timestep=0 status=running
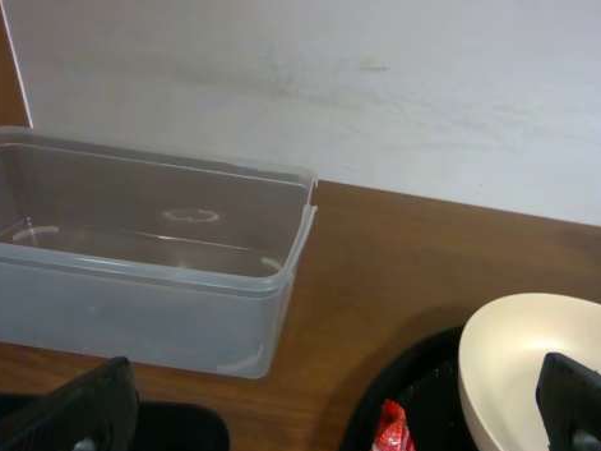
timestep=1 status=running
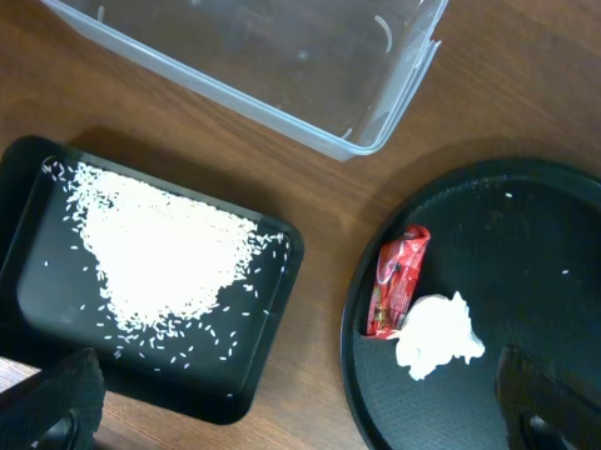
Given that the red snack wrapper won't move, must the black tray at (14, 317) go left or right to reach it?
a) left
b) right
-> b
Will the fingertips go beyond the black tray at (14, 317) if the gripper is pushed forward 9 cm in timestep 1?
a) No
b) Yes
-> a
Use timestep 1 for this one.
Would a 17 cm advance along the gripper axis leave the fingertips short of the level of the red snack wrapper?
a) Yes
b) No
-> a
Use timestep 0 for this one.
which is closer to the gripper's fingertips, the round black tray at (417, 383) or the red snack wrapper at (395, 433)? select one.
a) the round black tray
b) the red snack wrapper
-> b
